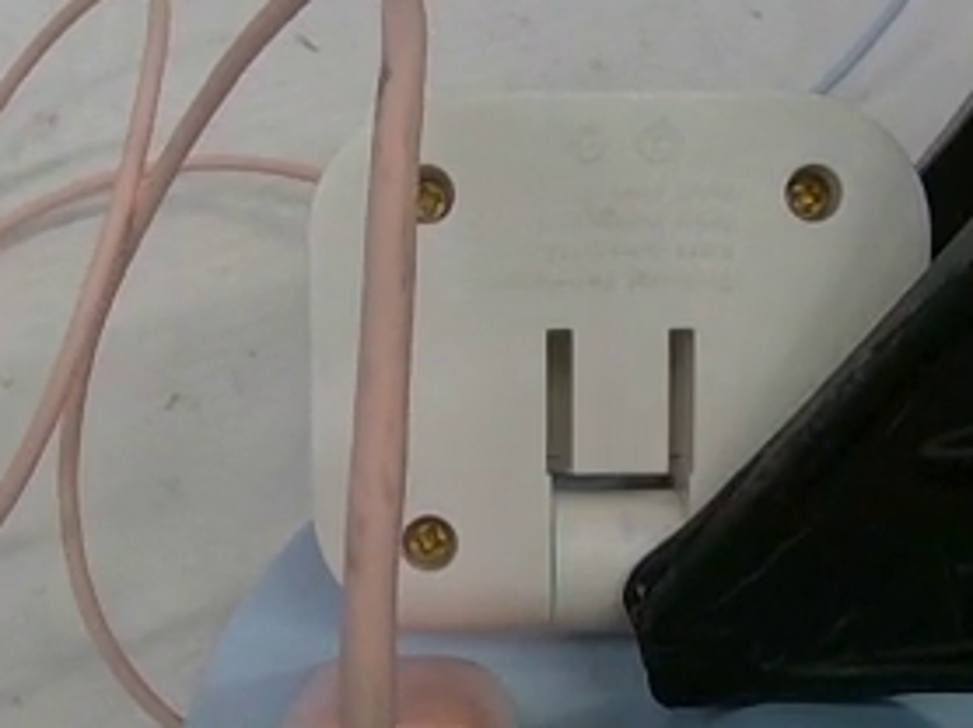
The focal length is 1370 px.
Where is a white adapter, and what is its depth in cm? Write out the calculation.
Position in the image: (645, 264)
Edge pixels: (665, 96), (665, 533)
Span in pixels = 533 − 96 = 437 px
Real span ≈ 4.6 cm
Depth = focal length × real span / span in pixels = 1370 × 4.6 / 437 = 14.4 cm
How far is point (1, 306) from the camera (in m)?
0.272
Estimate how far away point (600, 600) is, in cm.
14.4
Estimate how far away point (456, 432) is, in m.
0.142
